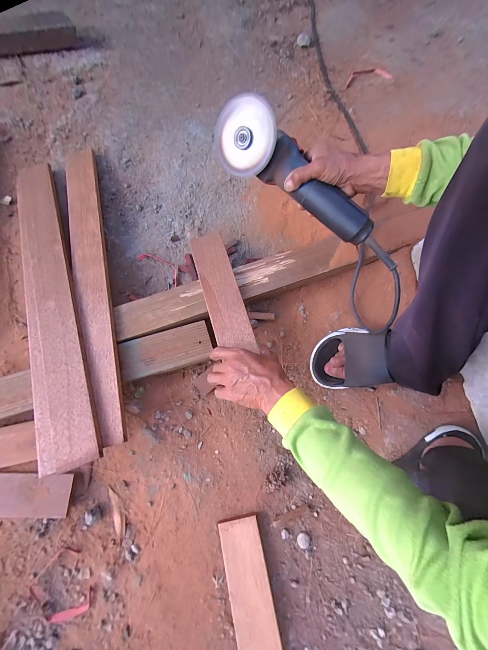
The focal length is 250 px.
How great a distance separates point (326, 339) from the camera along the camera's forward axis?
1.587 ft

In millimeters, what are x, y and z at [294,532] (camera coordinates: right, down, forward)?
(85, 350, 430)

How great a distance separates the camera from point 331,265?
1.605 ft

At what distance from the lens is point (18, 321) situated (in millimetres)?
514

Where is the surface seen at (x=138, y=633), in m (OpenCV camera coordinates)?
(-0.164, 0.478, 0.394)

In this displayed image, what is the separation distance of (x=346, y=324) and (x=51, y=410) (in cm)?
53.4

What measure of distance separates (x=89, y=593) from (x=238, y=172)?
2.388ft

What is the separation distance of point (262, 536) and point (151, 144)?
32.59 inches

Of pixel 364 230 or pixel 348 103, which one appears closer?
pixel 364 230

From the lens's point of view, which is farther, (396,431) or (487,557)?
(396,431)

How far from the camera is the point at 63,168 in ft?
1.919

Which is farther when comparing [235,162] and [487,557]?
[235,162]

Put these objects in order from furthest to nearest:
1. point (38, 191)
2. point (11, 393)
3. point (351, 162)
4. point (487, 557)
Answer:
point (38, 191)
point (11, 393)
point (351, 162)
point (487, 557)

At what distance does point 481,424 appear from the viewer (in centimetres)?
45.6

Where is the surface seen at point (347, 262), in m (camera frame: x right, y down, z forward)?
(0.200, -0.120, 0.489)

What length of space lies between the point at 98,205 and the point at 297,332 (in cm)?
48.6

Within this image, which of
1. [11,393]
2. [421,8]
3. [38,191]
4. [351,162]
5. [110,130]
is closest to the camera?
[351,162]

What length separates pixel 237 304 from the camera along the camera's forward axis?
1.485 feet

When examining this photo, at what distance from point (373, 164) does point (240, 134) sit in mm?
197

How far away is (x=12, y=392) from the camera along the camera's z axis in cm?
42.8

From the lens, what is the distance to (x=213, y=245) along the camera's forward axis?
493 mm

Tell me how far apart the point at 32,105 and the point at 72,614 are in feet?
3.541

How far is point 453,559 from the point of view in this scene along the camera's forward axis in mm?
178
